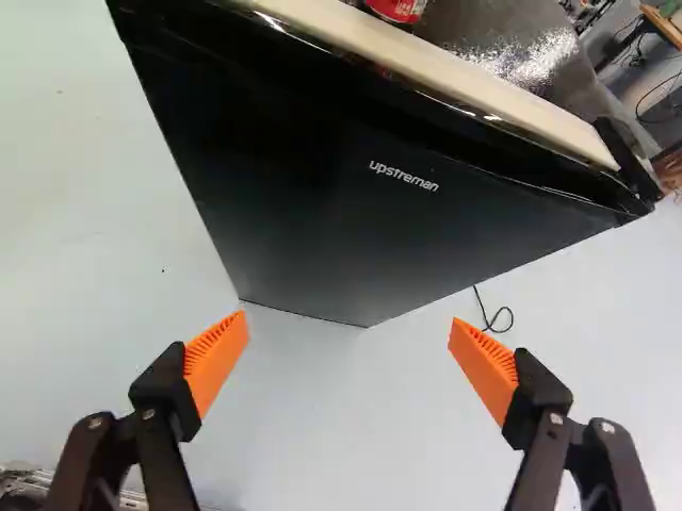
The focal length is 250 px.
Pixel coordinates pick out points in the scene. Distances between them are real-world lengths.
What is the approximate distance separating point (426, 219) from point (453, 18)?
0.205 m

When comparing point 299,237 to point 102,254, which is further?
point 102,254

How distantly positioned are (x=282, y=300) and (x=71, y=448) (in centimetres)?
66.5

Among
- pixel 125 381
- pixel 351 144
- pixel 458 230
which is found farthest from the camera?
pixel 125 381

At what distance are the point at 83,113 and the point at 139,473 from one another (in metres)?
1.209

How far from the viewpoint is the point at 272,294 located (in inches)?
27.62

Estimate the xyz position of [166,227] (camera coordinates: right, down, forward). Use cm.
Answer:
(-61.3, -13.4, 84.6)

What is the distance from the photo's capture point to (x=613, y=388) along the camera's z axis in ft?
3.953

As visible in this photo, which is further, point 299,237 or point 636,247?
point 636,247

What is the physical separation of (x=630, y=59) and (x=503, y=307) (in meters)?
2.812

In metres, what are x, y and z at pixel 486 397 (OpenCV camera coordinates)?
(0.073, 0.070, 0.137)

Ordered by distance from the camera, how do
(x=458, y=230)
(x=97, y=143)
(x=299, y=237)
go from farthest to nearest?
(x=97, y=143), (x=299, y=237), (x=458, y=230)

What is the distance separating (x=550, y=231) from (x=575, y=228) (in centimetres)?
2.3

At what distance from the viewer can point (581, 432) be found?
103mm

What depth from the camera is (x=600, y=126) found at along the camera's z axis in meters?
0.252

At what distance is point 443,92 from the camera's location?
0.203 metres

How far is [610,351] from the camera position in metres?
1.287

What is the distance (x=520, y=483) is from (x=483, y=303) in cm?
121.4

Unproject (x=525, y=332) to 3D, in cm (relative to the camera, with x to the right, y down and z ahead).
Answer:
(80.6, 30.1, 117.3)

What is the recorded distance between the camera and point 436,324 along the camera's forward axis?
3.449 feet

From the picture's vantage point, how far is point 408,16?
0.208 metres

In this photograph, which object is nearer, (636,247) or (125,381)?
(125,381)

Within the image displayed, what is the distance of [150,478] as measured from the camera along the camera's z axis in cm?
8.1
